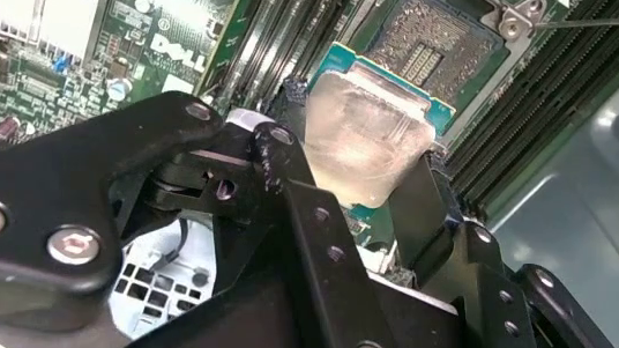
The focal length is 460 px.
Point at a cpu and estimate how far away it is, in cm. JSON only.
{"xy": [366, 130], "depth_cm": 14.4}
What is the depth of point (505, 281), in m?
0.100
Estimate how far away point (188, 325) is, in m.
0.062
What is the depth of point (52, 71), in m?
0.217
